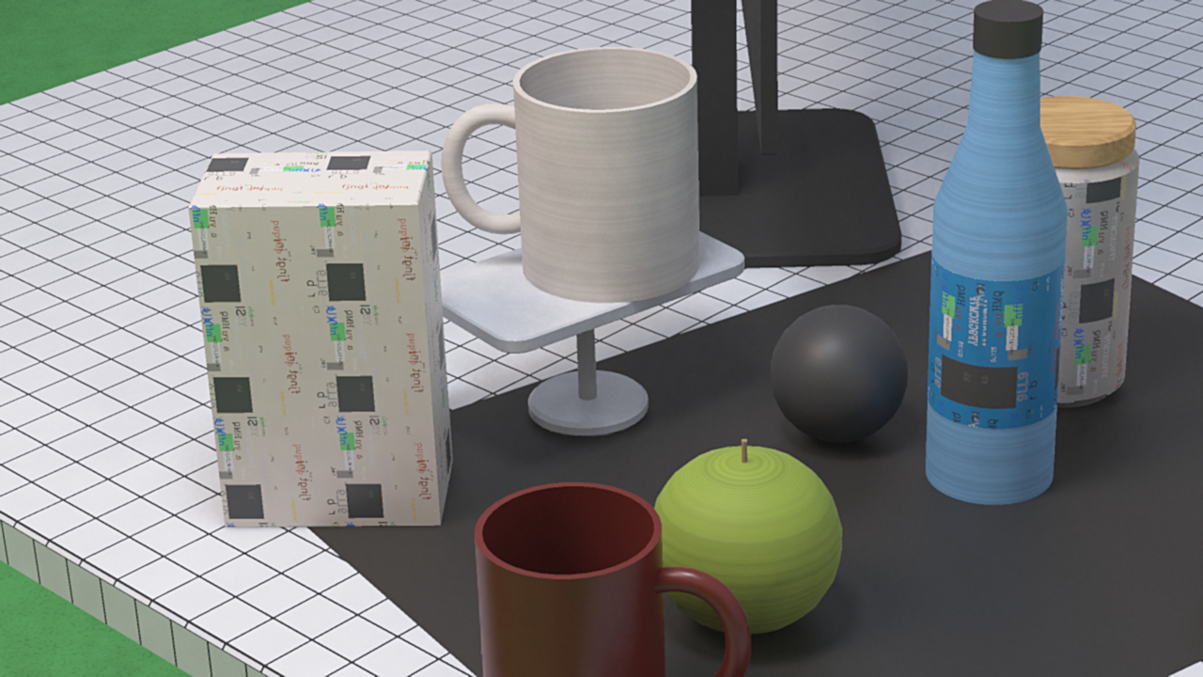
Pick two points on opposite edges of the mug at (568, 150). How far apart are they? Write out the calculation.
Real span ≈ 12.5 cm
Edge pixels: (567, 51), (571, 299)
Span in pixels = √((571 − 567)² + (299 − 51)²) = 248 px
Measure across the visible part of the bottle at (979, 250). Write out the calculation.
Real span ≈ 5.9 cm
Edge pixels: (932, 249), (1065, 254)
Span in pixels = √((1065 − 932)² + (254 − 249)²) = 133 px
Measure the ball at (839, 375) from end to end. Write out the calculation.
Real span ≈ 6.6 cm
Edge pixels: (839, 305), (839, 442)
Span in pixels = 442 − 305 = 137 px
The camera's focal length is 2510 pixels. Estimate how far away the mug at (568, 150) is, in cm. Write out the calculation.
Distance from the camera = focal length × real span / span in pixels = 2510 × 12.5 / 248 = 126.5 cm
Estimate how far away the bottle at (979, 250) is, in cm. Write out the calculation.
Distance from the camera = focal length × real span / span in pixels = 2510 × 5.9 / 133 = 111.3 cm
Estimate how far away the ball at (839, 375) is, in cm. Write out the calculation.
Distance from the camera = focal length × real span / span in pixels = 2510 × 6.6 / 137 = 120.9 cm
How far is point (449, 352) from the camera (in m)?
1.331
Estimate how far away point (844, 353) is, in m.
1.189
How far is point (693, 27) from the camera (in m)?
1.433
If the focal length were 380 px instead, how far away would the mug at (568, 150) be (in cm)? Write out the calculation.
Distance from the camera = focal length × real span / span in pixels = 380 × 12.5 / 248 = 19.2 cm
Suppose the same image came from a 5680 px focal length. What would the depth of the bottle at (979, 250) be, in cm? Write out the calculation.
Distance from the camera = focal length × real span / span in pixels = 5680 × 5.9 / 133 = 252.0 cm
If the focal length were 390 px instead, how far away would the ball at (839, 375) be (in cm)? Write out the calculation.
Distance from the camera = focal length × real span / span in pixels = 390 × 6.6 / 137 = 18.8 cm
